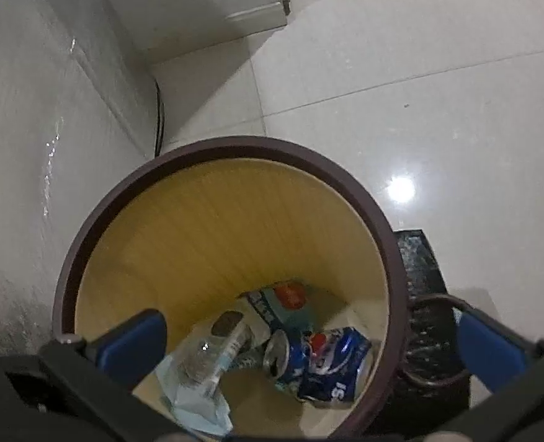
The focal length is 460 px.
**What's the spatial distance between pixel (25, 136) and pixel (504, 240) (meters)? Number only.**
0.805

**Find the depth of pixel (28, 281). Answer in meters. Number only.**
0.481

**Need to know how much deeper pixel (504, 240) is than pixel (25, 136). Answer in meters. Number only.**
0.254

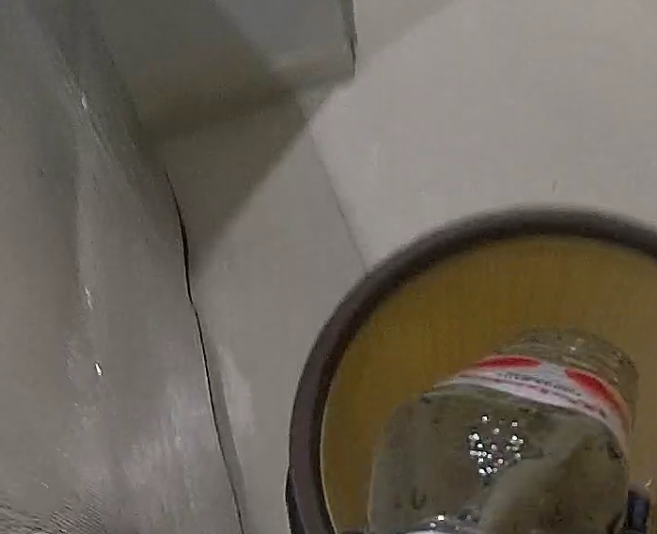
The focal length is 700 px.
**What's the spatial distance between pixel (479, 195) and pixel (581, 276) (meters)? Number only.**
0.686

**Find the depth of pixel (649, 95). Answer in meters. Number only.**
1.136

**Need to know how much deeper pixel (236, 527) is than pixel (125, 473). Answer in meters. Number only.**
0.247

